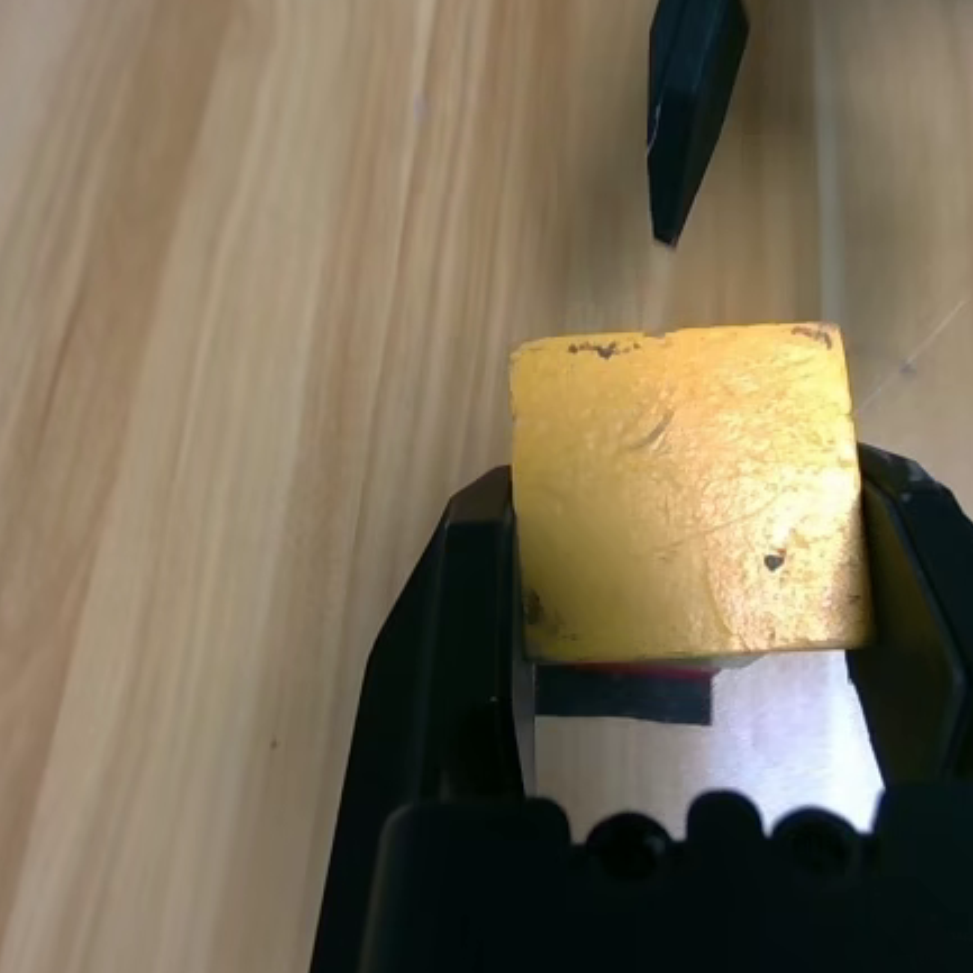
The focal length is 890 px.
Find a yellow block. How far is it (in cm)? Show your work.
Pixel: (688, 484)
Endpoints: (515, 506), (860, 481)
Size in pixels = √((860 − 515)² + (506 − 481)²) = 346 px
True size ≈ 4.3 cm
Depth = focal length × true size / size in pixels = 890 × 4.3 / 346 = 11.1 cm
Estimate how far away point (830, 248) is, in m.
0.282
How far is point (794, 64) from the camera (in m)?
0.305
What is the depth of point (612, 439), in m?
0.110
